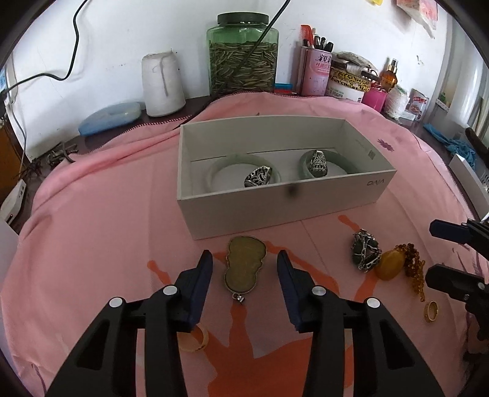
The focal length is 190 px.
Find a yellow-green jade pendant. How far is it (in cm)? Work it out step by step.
Pixel: (244, 266)
Edge pixels: (226, 263), (258, 273)
Apparent size = √((258 − 226)² + (273 − 263)²) = 34 px
Real size ≈ 2.3 cm
Depth = focal length × real size ÷ apparent size = 190 × 2.3 ÷ 34 = 12.9 cm
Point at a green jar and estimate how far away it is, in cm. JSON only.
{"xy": [243, 52], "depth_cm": 21.5}
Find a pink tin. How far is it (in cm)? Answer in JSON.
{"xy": [315, 73], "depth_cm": 28.4}
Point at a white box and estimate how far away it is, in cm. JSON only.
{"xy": [306, 211], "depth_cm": 13.9}
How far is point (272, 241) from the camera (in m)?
0.138
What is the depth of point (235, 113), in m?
0.251
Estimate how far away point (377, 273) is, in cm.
11.7
